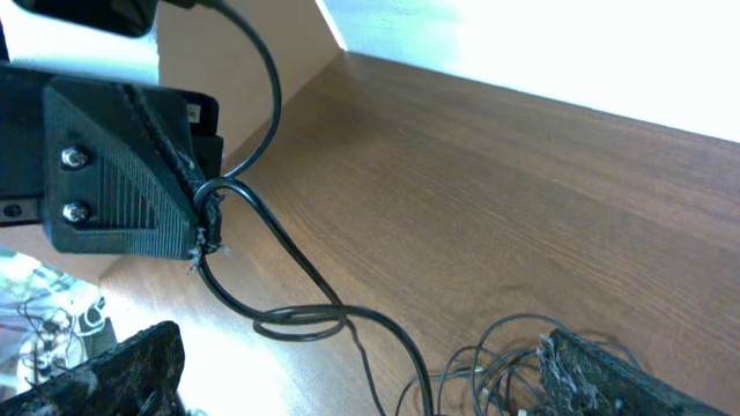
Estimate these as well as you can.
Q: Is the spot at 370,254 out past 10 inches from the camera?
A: Yes.
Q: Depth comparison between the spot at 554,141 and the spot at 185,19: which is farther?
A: The spot at 185,19.
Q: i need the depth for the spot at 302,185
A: 28.8 inches.
